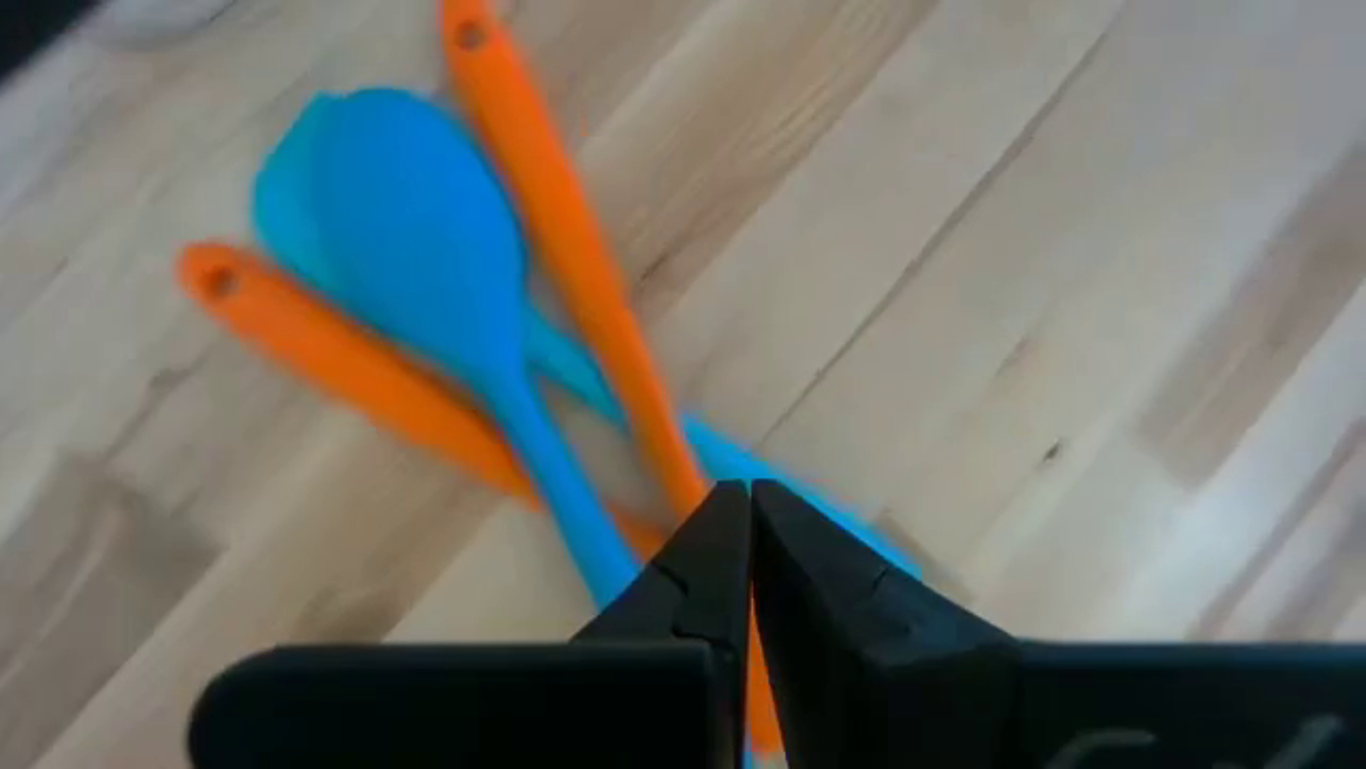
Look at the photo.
Q1. How do I get the blue spoon at <419, 236> to the location of the orange utensil at <244, 291>? Answer in camera directions: left/right, up/down, forward/back. A rough figure will do.
A1. Left: 0.04 m, then down: 0.01 m, then back: 0.01 m

Q2. width of the orange utensil at <244, 291> more than 0.04 m? True or false?
A2. False

